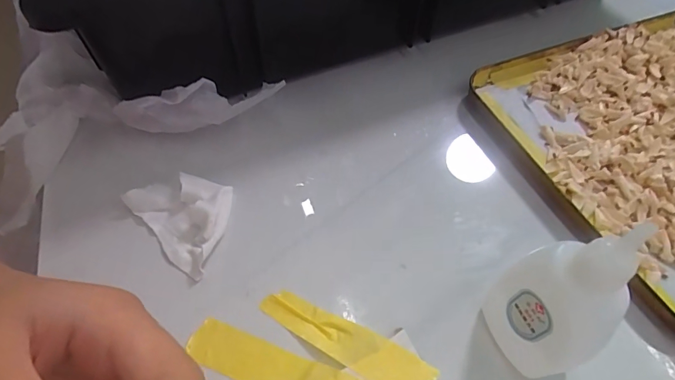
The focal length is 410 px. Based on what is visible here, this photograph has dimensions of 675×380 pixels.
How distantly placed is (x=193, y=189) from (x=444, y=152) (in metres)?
0.151

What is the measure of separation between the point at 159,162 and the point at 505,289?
0.671ft

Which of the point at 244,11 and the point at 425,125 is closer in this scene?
the point at 244,11

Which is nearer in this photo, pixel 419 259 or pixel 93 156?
pixel 419 259

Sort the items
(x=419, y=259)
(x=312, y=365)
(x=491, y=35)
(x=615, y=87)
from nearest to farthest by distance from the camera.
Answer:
(x=312, y=365) → (x=419, y=259) → (x=615, y=87) → (x=491, y=35)

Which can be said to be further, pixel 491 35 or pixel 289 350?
pixel 491 35

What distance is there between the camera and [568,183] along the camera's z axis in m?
0.227

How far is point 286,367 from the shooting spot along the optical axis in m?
0.181

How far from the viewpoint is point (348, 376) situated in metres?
0.176

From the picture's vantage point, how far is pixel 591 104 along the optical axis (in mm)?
267

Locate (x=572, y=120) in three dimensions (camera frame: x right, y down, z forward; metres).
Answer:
(0.154, -0.046, 0.267)

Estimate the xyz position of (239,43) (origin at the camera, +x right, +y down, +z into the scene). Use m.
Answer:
(-0.061, -0.091, 0.253)

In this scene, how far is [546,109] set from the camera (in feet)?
0.886

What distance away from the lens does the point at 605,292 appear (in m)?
0.132

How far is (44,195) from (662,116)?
380 mm

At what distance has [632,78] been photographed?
275mm

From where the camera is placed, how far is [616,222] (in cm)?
21.8

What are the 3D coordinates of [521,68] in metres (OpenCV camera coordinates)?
(0.131, -0.087, 0.291)

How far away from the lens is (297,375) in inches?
7.03

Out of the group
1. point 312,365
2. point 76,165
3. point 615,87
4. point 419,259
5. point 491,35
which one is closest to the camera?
point 312,365

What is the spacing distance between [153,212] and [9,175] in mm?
136

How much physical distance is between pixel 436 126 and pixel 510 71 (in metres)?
0.075
